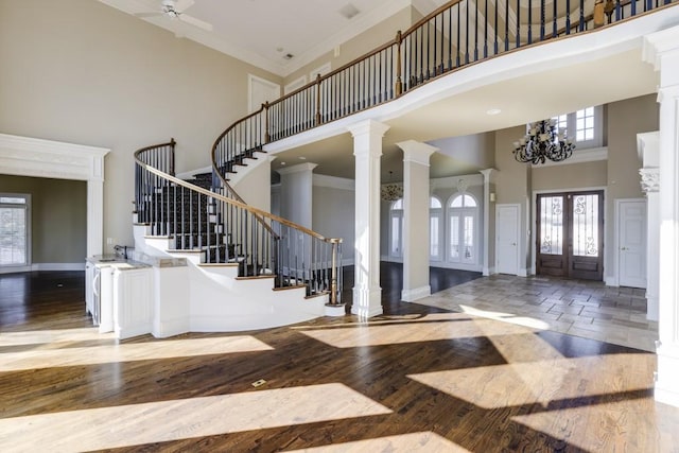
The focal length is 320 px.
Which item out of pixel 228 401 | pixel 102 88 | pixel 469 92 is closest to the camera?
pixel 228 401

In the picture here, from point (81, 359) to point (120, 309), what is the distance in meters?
0.63

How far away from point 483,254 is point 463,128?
584cm

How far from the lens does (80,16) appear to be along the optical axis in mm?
5676

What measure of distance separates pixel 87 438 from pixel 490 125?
561cm

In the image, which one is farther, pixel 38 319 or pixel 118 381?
pixel 38 319

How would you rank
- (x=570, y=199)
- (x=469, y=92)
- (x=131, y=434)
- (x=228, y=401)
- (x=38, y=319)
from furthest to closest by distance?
(x=570, y=199), (x=38, y=319), (x=469, y=92), (x=228, y=401), (x=131, y=434)

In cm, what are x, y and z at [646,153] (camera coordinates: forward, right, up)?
(486, 467, 111)

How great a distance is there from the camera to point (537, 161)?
7219 mm

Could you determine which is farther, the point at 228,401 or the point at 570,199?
the point at 570,199

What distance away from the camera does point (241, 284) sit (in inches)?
167

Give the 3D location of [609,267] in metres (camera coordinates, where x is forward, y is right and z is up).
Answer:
(7.76, 6.56, -1.01)

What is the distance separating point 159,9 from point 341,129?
4724 millimetres

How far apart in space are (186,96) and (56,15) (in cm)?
230

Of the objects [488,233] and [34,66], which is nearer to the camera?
[34,66]

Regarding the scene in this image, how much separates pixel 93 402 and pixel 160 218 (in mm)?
3130

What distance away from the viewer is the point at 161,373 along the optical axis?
9.76 feet

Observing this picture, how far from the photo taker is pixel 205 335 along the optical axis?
13.0 ft

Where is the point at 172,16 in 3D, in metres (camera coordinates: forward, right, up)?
(5.40, -2.83, 3.55)

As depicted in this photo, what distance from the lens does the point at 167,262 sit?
398cm

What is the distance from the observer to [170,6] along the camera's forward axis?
17.4 feet

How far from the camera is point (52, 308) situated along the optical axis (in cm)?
518

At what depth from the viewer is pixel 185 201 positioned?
5.76 meters
